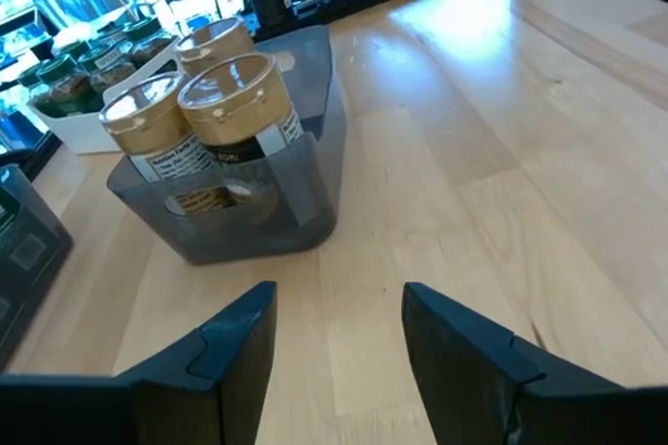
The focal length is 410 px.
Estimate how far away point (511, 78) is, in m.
0.334
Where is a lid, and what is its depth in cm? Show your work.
Pixel: (62, 67)
Opposite edges: (40, 77), (73, 61)
Span in the image = √((73 − 40)² + (77 − 61)²) = 37 px
Actual span ≈ 4.1 cm
Distance = focal length × actual span ÷ span in the image = 410 × 4.1 ÷ 37 = 45.4 cm
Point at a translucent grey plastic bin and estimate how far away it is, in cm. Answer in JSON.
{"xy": [227, 234], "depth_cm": 26.6}
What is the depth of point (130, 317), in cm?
28.2
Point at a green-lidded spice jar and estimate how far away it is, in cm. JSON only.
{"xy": [76, 96], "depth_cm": 46.9}
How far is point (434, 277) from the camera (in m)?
0.222
